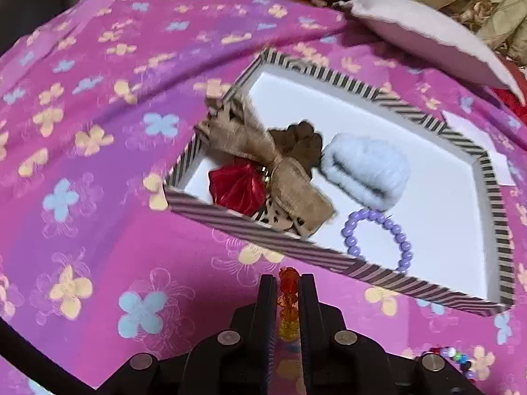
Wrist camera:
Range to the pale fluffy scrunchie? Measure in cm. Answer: 24.0 centimetres
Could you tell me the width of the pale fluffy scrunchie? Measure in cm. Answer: 7.8 centimetres
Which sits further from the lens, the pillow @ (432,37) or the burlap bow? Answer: the pillow
